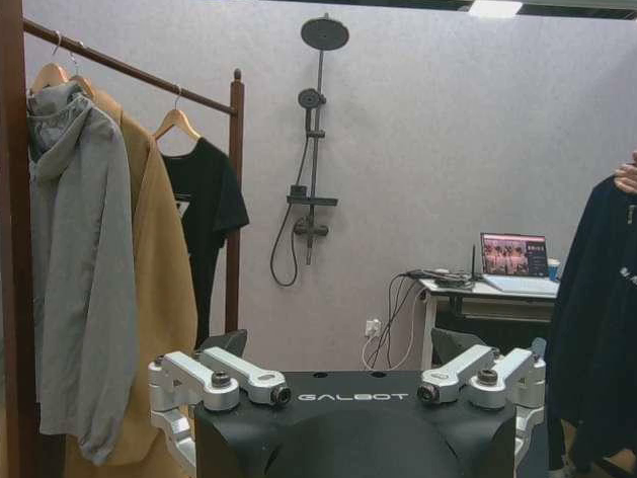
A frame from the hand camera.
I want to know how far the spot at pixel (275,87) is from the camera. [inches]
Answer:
87.0 in, roughly.
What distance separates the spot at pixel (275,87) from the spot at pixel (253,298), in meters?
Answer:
That's roughly 1.191 m.
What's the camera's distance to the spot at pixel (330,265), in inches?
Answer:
About 89.9 in.
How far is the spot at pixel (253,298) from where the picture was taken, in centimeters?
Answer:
That's 230.6 cm.
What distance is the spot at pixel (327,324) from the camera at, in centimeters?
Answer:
It's about 231.3 cm away.
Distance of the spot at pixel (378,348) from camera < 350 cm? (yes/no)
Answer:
yes
